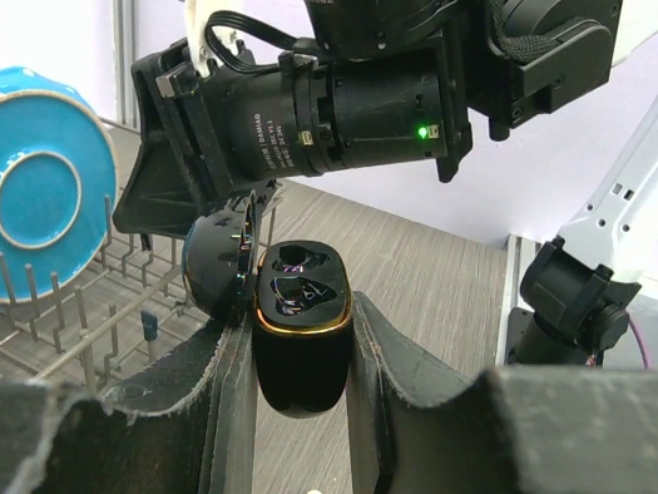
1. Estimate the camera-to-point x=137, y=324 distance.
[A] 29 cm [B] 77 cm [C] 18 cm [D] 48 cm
D
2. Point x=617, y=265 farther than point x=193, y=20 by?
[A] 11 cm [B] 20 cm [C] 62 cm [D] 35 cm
B
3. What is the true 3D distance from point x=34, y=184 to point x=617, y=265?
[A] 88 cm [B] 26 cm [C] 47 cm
C
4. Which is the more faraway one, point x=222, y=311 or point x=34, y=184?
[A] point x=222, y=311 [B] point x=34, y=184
B
